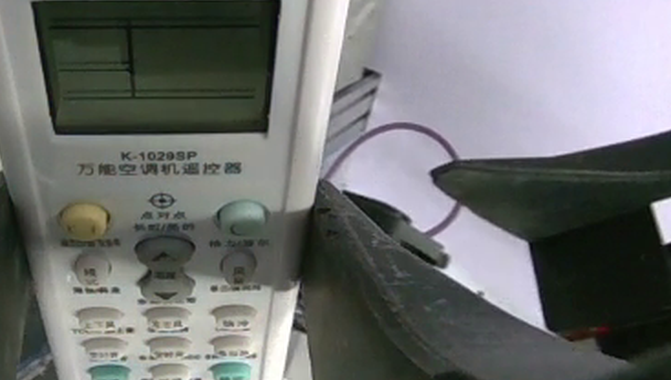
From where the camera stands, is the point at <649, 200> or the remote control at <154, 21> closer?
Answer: Closer: the remote control at <154, 21>
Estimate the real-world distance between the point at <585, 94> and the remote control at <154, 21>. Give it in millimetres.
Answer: ~741 millimetres
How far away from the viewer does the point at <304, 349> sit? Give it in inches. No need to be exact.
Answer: 42 inches or so.
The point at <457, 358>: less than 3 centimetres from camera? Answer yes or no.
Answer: No
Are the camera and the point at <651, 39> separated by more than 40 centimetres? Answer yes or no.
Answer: Yes
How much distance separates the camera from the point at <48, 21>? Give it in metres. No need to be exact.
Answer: The camera is 0.09 metres from the point at <48, 21>.
